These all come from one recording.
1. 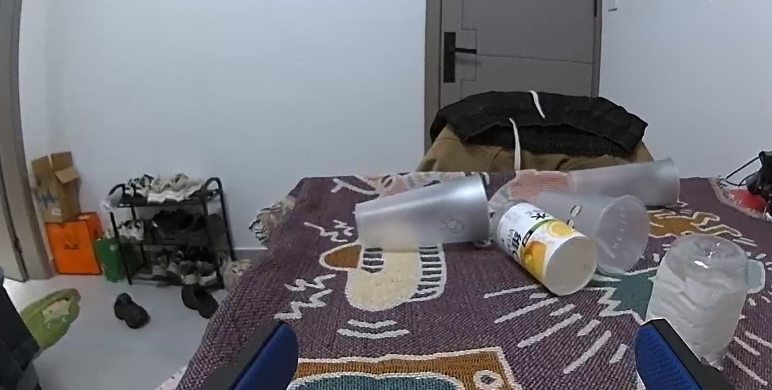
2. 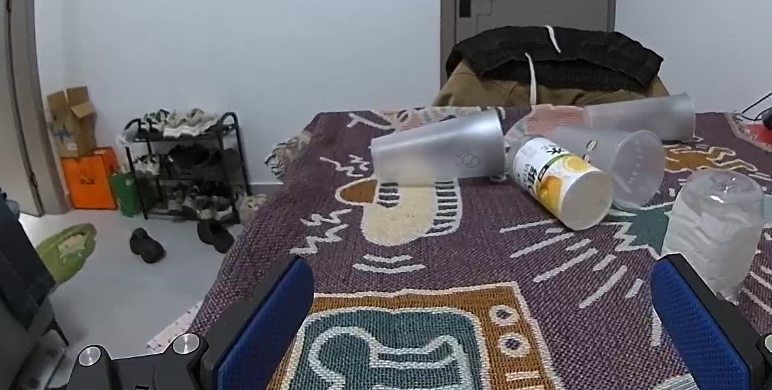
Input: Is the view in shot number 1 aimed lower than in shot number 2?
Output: no
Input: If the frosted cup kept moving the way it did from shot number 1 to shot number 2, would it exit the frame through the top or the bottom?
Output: the top
